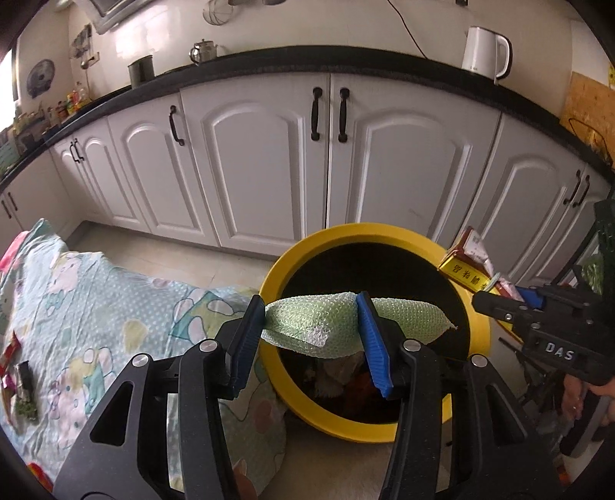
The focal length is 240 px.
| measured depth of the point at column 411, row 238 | 31.0 centimeters |
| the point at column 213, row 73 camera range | 41.0 centimeters |
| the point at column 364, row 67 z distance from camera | 35.5 centimeters |
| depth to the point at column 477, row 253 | 14.7 centimeters |
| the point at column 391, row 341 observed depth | 7.8 centimeters |
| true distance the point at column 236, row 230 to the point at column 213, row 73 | 51.9 centimeters |
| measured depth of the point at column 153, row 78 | 74.4 centimeters |
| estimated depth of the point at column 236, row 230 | 79.6 centimeters |
